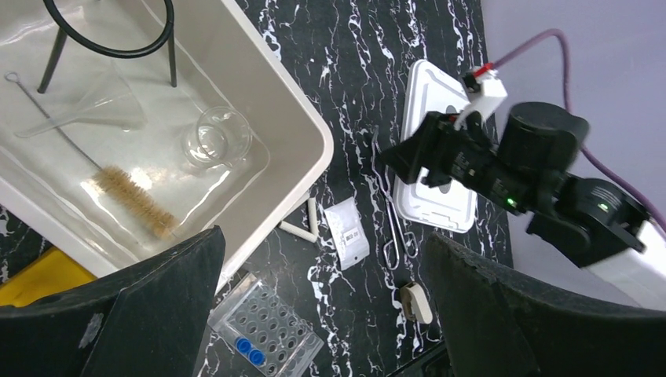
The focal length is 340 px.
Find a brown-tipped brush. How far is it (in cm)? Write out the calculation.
Location: (111, 178)
Edges: (101, 170), (172, 230)
Apparent span = sqrt((172 - 101)**2 + (230 - 170)**2) = 93 px
True span ~ 9.1 cm
Depth = focal length * true span / apparent span = 340 * 9.1 / 93 = 33.3 cm
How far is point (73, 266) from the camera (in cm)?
30.3
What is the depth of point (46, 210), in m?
0.21
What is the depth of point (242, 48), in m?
0.30
